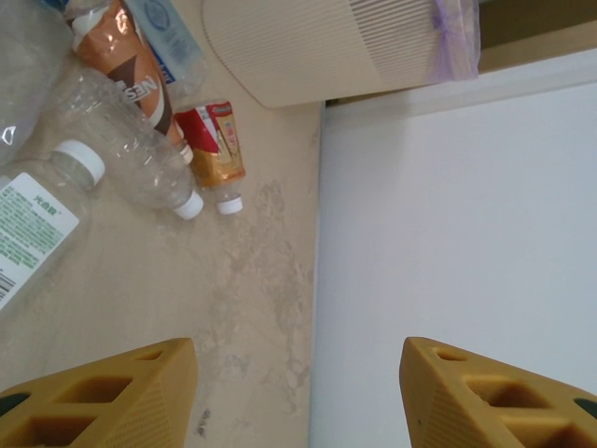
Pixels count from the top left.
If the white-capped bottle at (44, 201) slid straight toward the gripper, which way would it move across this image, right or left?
right

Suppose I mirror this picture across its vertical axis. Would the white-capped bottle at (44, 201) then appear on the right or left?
right

